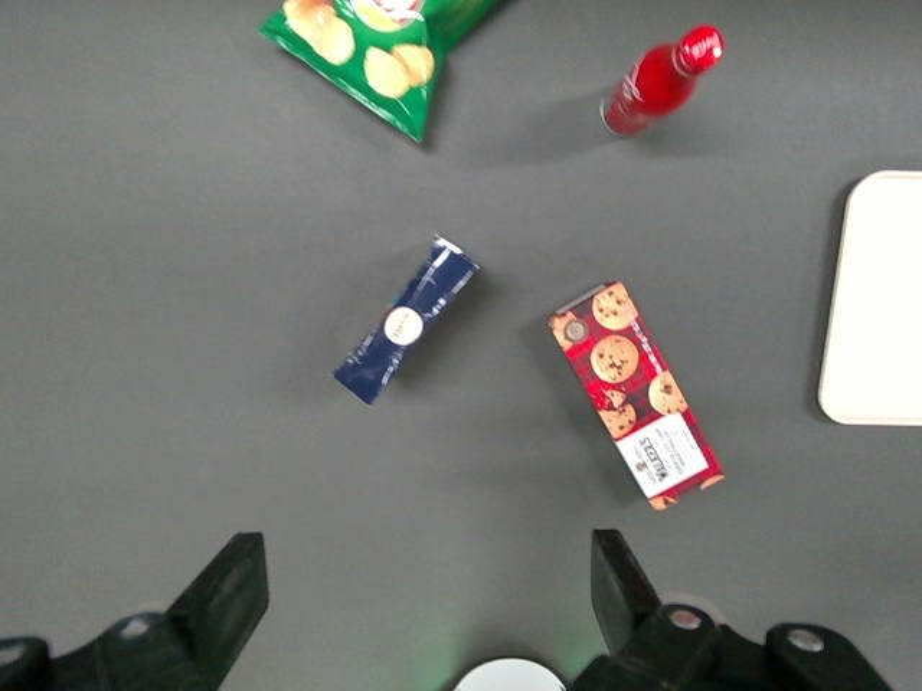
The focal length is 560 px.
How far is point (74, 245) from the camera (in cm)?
56.1
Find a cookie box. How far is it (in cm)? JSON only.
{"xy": [636, 392], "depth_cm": 52.1}
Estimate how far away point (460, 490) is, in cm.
62.5
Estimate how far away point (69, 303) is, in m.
0.573
